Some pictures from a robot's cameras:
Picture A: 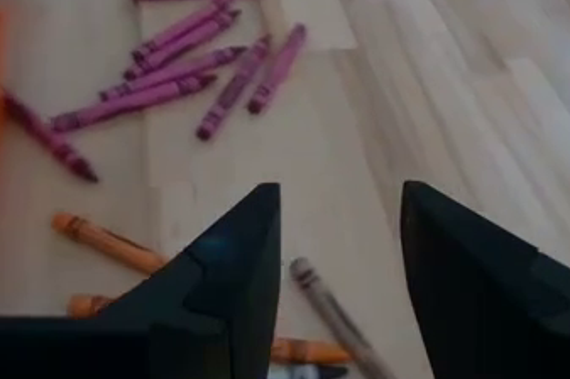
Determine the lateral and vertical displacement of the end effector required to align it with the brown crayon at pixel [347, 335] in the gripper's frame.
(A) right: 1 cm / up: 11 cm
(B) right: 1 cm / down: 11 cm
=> (B)
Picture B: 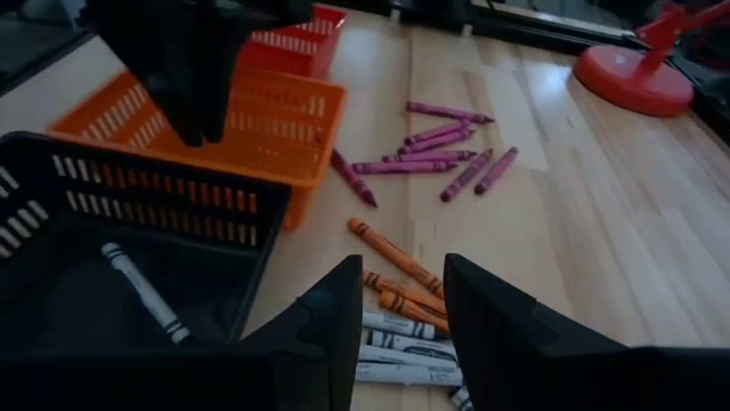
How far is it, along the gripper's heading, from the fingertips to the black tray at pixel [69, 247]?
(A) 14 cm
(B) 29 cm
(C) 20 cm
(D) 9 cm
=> (D)
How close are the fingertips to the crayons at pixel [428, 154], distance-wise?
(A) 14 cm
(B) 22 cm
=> (B)
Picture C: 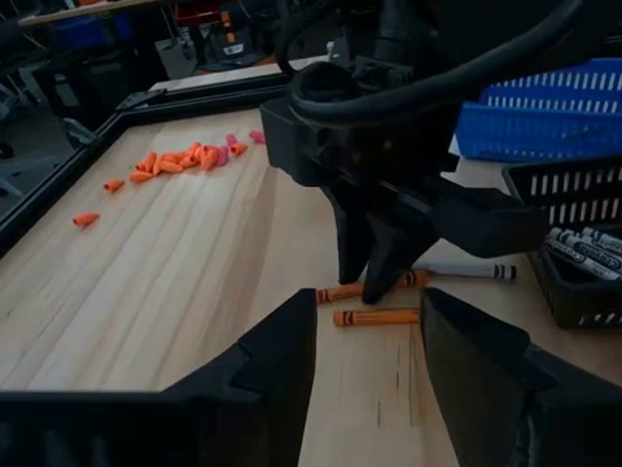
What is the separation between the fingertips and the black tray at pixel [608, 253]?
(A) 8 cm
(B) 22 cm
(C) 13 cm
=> (B)
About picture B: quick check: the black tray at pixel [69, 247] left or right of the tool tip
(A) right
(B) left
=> (B)
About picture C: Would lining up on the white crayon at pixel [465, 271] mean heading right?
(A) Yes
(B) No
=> (A)
